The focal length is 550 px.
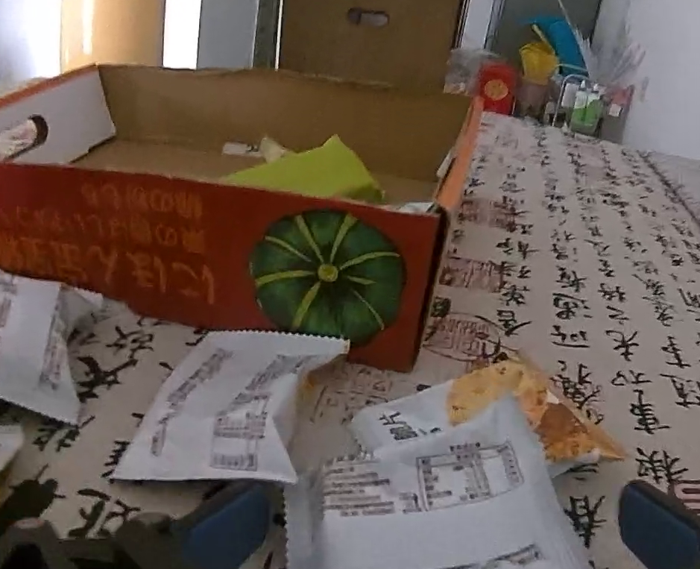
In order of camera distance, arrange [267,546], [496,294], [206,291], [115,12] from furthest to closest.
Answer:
[115,12] → [496,294] → [206,291] → [267,546]

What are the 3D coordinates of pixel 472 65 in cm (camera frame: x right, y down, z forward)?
(42.0, -81.9, 191.4)

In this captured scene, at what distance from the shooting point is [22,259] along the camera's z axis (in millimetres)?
236

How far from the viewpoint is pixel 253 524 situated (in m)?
0.116

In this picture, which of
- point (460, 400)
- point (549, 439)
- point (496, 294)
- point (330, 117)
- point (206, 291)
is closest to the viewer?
point (549, 439)

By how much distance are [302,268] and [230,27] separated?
10.515 feet

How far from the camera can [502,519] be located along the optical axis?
127 mm

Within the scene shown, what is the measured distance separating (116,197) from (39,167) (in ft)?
0.142

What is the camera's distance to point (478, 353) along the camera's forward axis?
9.07 inches

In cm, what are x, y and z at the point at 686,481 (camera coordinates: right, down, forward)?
(12.5, 7.2, 17.0)

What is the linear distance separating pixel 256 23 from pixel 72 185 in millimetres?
3540

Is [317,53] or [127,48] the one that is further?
[317,53]

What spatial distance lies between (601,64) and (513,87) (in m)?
0.783

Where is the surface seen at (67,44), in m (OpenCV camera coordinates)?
(-0.356, -0.299, 0.573)

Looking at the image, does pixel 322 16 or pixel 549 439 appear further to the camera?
pixel 322 16

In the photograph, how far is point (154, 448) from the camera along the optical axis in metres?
0.163

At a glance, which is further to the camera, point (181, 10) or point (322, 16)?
point (181, 10)

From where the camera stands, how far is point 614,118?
183.5cm

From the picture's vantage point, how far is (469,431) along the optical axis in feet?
0.484

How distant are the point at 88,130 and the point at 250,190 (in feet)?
1.013

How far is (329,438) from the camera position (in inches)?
7.24

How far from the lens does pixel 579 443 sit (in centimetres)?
16.2
